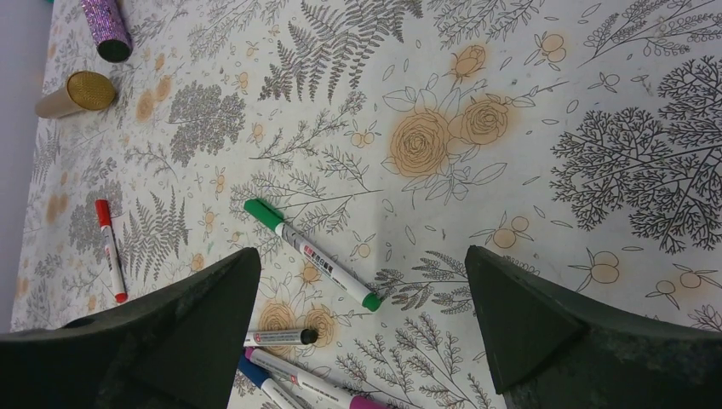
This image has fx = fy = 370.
Question: is the red marker at pixel (101, 204) on the gripper's right side
Return a boolean.
Answer: false

Question: Is the red marker at pixel (101, 204) beyond where the jaws end up after a 10cm advance along their pointing direction? Return a boolean.
Answer: true

